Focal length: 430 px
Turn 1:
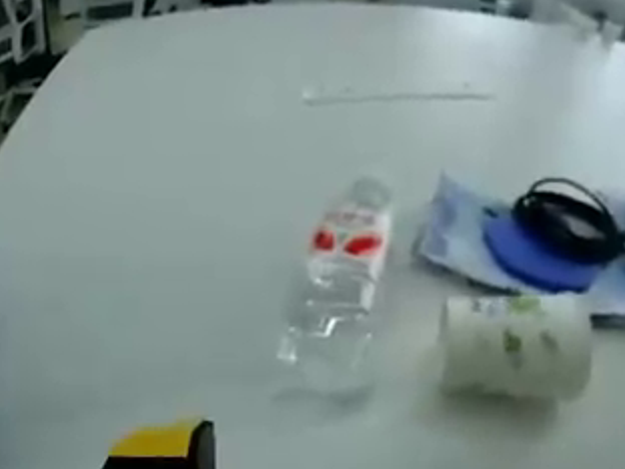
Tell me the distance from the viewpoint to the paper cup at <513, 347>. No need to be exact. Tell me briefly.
20 cm, roughly.
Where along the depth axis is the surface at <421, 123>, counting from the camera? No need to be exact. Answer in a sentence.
The camera is 50 cm from the surface at <421, 123>.
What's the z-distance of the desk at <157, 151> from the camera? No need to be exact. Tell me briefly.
Roughly 45 cm.
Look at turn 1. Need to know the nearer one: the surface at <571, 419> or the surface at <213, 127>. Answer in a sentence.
It looks like the surface at <571, 419> is nearer.
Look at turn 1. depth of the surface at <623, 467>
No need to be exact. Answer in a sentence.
I'd say 19 cm.
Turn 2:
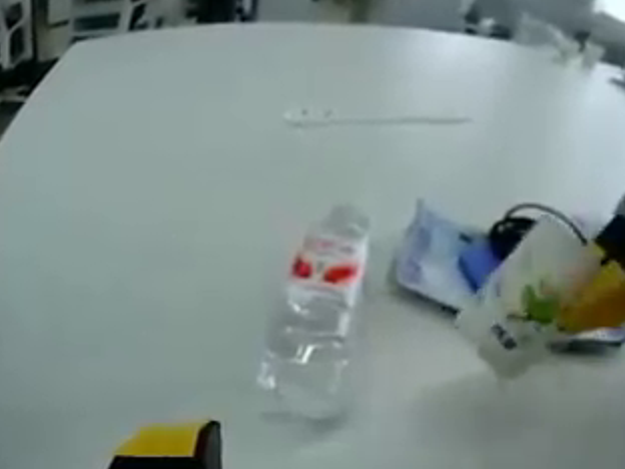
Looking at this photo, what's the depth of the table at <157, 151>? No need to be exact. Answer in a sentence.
Its depth is about 49 cm.
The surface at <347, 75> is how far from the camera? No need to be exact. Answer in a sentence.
Its depth is about 72 cm.
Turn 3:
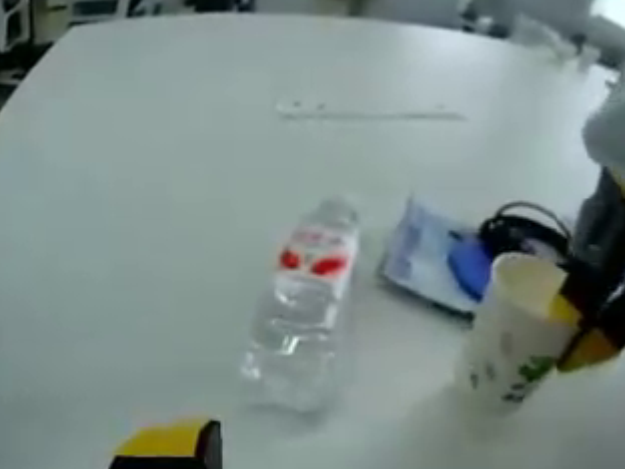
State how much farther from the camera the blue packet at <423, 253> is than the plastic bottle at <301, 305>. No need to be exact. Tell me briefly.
About 11 cm.
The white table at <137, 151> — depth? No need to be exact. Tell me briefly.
Approximately 45 cm.
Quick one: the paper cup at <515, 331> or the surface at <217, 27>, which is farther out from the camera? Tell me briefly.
The surface at <217, 27>, I'd say.
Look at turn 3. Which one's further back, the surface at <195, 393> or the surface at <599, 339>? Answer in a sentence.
My answer is the surface at <195, 393>.
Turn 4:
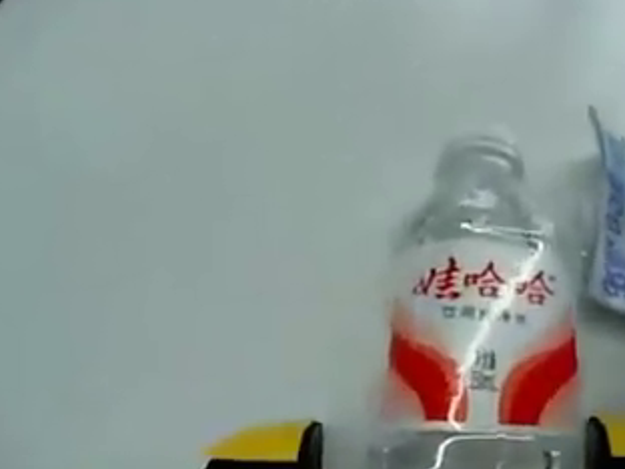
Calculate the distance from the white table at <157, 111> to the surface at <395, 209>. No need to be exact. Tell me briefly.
approx 15 cm
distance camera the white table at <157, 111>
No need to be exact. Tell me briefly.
23 cm.
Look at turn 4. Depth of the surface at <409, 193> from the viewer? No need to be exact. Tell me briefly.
Looks like 18 cm.
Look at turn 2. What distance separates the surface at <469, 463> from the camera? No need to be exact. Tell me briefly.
About 22 cm from the camera.
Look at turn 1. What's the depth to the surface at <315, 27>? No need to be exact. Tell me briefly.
Close to 82 cm.
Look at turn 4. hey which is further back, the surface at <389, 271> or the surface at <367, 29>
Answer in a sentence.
The surface at <367, 29> is farther.
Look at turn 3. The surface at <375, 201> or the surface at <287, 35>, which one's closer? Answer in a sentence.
The surface at <375, 201> is nearer the lens.
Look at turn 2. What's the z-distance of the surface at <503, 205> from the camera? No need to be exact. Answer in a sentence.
The surface at <503, 205> sits about 44 cm away.
